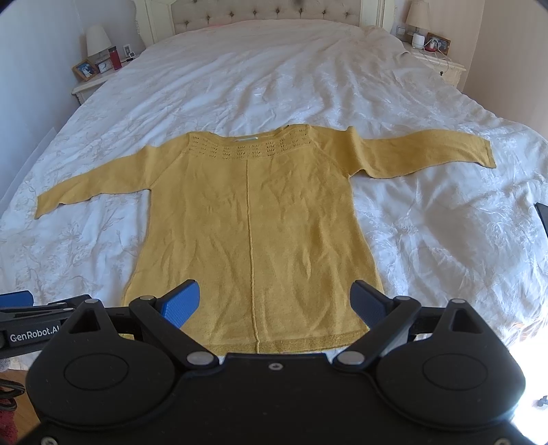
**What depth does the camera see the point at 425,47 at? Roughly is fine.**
It's about 51 inches away.

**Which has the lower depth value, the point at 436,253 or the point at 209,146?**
The point at 436,253 is the nearer one.

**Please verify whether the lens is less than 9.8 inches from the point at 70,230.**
No

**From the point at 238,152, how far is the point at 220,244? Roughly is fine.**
Somewhere around 9 inches.

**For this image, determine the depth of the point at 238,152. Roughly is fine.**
Somewhere near 22 inches.

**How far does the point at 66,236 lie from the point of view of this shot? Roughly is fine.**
Looks like 17 inches.

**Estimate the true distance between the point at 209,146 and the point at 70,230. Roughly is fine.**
The distance is about 15 inches.

